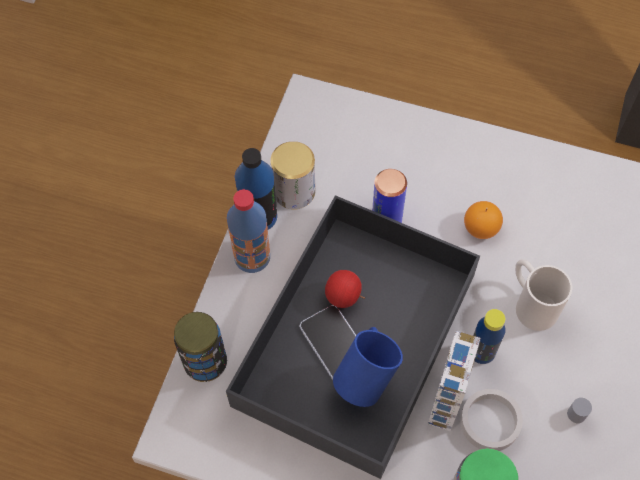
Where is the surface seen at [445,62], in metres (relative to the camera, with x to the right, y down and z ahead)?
(0.344, -0.486, 2.615)

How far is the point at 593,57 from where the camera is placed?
2.620 metres

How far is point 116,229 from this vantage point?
2379 mm

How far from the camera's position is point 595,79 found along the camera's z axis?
101.77 inches

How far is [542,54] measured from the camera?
2.626 metres

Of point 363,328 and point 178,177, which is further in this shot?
point 178,177

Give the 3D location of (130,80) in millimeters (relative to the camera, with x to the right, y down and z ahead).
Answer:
(-514, -433, 2594)

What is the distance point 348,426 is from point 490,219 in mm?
417

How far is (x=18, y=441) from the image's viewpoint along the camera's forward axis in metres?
2.129

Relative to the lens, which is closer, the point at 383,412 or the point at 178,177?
the point at 383,412

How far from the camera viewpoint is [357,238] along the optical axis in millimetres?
1637

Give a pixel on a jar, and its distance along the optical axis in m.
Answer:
(200, 346), 1.410 m

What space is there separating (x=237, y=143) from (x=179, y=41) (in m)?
0.382

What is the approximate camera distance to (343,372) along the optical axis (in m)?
1.443

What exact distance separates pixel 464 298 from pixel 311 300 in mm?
254

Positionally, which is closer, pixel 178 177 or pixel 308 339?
pixel 308 339

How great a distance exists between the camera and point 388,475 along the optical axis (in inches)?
57.10

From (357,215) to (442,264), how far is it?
0.166 meters
